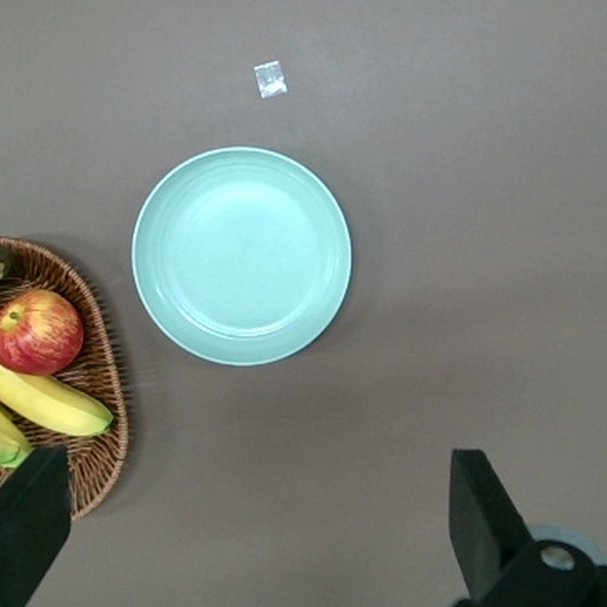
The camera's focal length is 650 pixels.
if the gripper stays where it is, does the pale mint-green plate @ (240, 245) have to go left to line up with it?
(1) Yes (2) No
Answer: 2
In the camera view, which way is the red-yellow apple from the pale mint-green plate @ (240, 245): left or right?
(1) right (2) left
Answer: 2
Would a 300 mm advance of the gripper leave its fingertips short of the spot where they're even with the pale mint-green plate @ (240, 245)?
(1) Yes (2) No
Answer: 1
